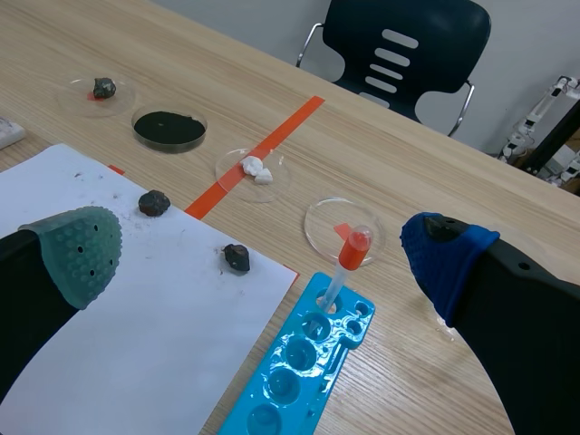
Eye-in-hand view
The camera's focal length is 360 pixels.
Camera distance of the blue rack near (298, 372)? Use centimeters. Use a full sentence.
Answer:
The range from the camera to the blue rack near (298, 372) is 20.5 cm.
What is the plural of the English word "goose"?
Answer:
Geese.
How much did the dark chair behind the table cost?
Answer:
I can't tell what the chair cost from a photo.
In terms of distance from the camera, by what margin does the point at (233, 290) exceed the point at (94, 395)? Use centimeters. Use a full sentence.
Answer:
In this image, the point at (233, 290) is behind the point at (94, 395) by roughly 7.3 cm.
depth of the point at (519, 180)
Use centimeters. Use a full sentence.
Answer:
The point at (519, 180) has a depth from the camera of 52.5 cm.
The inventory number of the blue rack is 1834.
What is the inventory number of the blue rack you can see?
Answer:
It's 1834.
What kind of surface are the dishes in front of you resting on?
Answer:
They are resting on a table with a light wood-grain top.
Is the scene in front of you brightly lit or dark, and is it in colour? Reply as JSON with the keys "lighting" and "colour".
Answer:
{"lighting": "bright", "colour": true}
